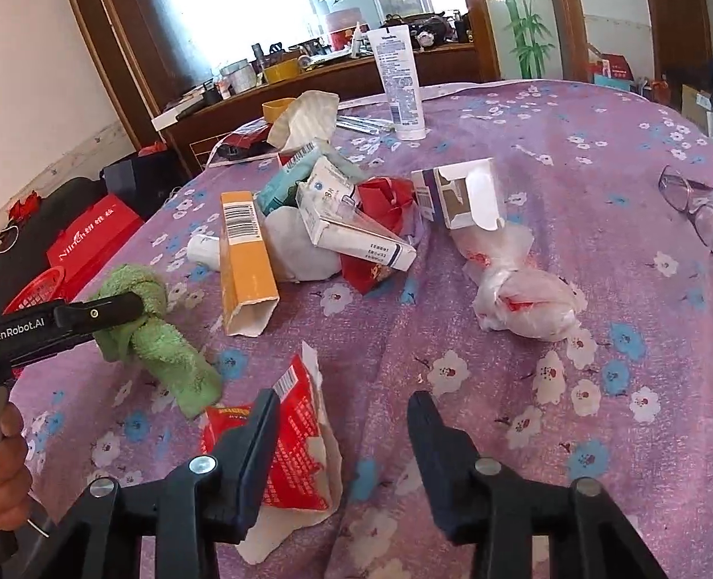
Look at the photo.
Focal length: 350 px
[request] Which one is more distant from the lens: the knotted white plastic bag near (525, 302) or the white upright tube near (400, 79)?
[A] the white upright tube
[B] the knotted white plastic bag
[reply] A
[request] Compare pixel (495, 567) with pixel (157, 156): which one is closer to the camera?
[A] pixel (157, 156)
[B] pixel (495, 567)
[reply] B
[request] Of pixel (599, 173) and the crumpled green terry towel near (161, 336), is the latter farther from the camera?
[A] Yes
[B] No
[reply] B
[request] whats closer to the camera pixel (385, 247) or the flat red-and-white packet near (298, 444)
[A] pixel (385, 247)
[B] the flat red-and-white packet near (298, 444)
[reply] B
